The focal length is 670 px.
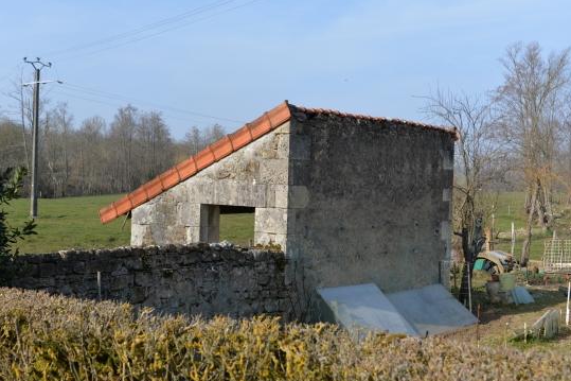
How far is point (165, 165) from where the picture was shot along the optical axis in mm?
52736

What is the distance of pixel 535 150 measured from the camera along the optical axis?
40255mm

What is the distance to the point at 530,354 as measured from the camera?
317 cm

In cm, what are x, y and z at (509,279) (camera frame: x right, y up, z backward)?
(448, -178, -1361)

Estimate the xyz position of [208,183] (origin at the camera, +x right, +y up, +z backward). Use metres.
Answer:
(-1.15, 0.11, -10.01)

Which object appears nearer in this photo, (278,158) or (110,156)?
(278,158)

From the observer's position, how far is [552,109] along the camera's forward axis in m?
43.2

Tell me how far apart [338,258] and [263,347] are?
6.36 m

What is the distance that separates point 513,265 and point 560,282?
175 cm

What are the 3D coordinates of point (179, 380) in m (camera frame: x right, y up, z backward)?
(-0.59, -1.06, -3.75)

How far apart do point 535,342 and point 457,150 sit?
10551 mm

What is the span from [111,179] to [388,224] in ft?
124

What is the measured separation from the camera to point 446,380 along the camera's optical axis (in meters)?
2.95

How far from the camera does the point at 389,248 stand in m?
11.0

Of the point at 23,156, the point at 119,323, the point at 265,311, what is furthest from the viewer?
the point at 23,156

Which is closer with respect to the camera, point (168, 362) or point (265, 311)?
point (168, 362)

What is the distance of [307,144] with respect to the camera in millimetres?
9338

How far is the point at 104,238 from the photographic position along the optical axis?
2120cm

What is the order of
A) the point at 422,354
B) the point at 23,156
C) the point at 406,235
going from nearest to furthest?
the point at 422,354
the point at 406,235
the point at 23,156

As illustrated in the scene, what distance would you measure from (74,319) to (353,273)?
6553 millimetres

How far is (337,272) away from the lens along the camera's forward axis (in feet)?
32.4

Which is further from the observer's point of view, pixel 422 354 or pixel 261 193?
pixel 261 193

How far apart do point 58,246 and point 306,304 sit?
11886mm
